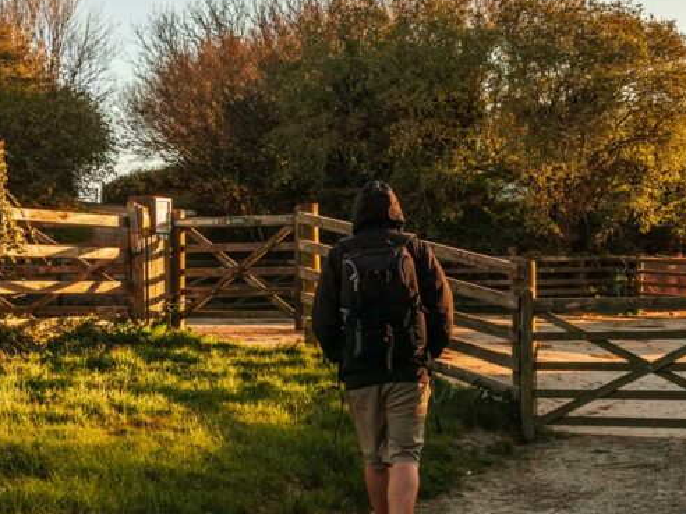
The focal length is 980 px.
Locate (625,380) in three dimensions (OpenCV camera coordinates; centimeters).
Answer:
(245, 108, 829)

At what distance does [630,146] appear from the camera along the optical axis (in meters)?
23.1

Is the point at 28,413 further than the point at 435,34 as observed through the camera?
No

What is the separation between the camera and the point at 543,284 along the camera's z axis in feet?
77.6

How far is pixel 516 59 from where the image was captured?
899 inches

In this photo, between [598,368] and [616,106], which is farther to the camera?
[616,106]

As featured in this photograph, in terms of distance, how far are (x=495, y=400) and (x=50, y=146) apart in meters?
17.8

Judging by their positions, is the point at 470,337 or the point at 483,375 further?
the point at 470,337

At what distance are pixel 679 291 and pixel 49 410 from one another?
2103 centimetres

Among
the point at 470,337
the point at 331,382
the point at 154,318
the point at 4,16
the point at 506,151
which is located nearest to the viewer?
the point at 331,382

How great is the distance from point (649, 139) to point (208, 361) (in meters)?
15.9

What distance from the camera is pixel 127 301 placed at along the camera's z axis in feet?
43.7

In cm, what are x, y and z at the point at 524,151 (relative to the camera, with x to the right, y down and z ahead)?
(419, -244, 2226)

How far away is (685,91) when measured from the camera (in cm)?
2299

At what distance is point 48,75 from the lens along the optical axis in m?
31.5

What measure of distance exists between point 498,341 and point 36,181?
12.8m

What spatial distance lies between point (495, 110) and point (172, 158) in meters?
13.0

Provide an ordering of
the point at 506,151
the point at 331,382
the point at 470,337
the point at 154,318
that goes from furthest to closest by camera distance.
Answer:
the point at 506,151
the point at 470,337
the point at 154,318
the point at 331,382

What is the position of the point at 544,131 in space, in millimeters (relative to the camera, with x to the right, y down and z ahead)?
(4726, -2945, 22635)

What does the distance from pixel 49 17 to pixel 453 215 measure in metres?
25.0

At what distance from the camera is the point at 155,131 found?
3335 cm

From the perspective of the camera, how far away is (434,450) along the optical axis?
7.59 m

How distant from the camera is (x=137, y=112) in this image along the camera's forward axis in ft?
113
